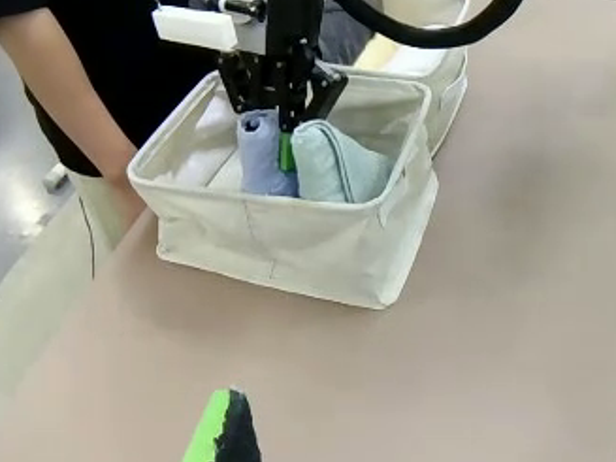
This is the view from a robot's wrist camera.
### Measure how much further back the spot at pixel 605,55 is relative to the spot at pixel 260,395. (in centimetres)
35.0

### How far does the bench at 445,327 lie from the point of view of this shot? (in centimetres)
65.8

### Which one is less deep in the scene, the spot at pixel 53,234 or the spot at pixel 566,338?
spot at pixel 566,338

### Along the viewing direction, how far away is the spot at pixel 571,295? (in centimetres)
66.5

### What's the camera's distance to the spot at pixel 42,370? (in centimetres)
67.1

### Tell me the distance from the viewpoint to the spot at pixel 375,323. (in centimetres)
67.3

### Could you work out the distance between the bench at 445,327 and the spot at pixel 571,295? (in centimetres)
14.0

